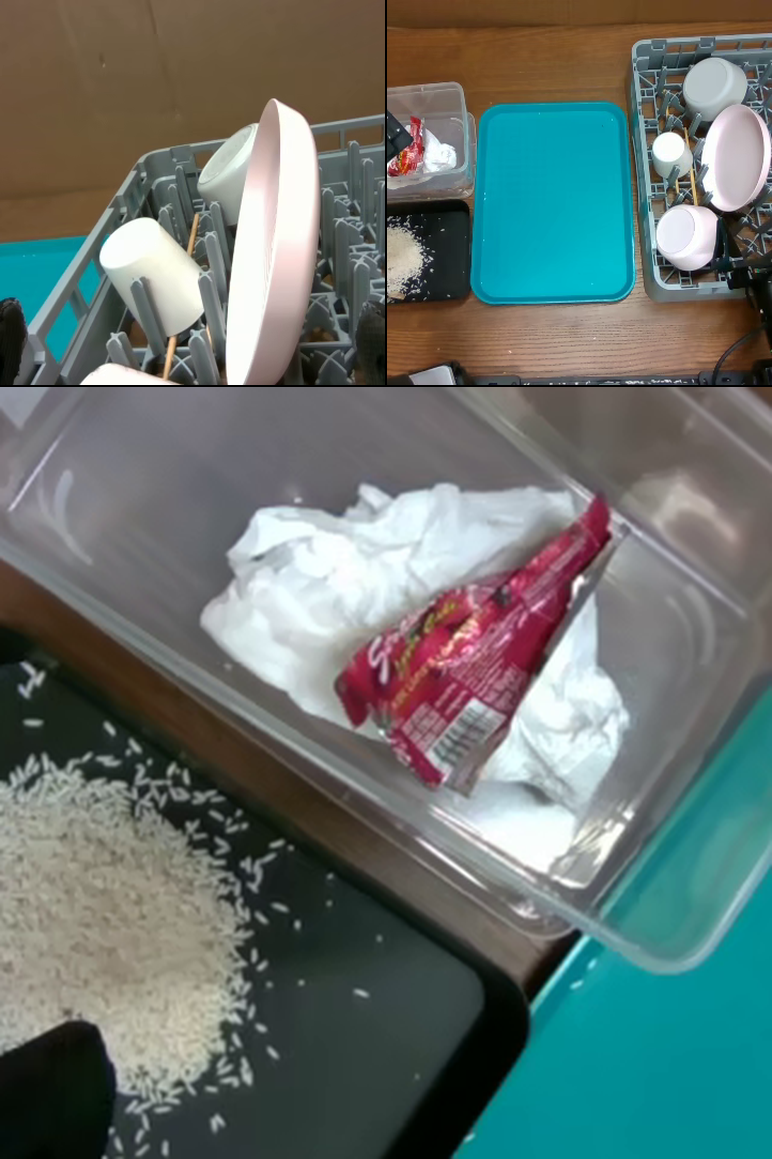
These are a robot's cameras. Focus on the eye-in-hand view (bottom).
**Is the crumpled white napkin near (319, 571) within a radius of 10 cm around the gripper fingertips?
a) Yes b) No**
b)

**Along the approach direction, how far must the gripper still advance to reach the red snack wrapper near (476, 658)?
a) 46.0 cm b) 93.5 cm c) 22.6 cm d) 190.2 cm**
c)

